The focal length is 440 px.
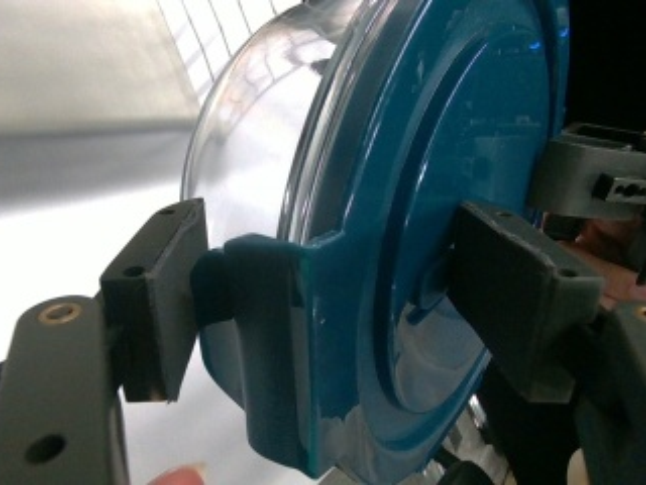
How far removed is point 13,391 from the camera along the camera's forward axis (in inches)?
2.12

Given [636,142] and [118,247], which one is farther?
[118,247]

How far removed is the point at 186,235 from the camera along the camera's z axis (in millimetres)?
89

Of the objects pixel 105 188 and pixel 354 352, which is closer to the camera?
pixel 354 352

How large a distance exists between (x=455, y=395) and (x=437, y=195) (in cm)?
8.5

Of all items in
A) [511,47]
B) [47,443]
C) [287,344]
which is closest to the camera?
[47,443]

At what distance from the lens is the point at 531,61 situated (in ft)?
0.42

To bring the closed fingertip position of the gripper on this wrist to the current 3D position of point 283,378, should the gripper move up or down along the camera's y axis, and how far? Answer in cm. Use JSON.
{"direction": "down", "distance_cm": 3.0}

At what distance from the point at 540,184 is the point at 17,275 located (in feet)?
0.84

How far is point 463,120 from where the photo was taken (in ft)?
0.32

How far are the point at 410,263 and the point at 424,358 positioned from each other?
34 mm

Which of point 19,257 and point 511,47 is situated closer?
point 511,47

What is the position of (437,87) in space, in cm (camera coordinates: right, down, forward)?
(2.3, -3.1, 9.0)

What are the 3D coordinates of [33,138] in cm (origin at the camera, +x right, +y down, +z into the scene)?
(-17.7, -6.4, 25.9)

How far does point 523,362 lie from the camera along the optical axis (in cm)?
8.2

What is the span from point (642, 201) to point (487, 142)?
8.0 cm

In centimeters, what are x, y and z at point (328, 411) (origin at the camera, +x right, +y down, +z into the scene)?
(0.1, 3.2, 8.3)

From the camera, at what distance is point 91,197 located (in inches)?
10.77

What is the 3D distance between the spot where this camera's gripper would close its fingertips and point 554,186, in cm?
9.1

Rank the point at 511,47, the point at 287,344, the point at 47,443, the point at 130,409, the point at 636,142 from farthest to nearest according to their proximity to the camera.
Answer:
the point at 130,409, the point at 636,142, the point at 511,47, the point at 287,344, the point at 47,443

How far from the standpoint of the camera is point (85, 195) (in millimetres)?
271

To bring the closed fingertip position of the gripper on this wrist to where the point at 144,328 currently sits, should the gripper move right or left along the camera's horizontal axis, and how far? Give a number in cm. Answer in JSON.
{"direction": "left", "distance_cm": 3.0}

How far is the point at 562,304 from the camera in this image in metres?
0.07

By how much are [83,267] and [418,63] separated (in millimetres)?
243

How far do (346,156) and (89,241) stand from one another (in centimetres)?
23.9

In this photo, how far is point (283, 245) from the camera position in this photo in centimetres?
7.2

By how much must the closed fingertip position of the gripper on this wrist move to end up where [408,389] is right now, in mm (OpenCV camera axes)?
(22, 41, 3)
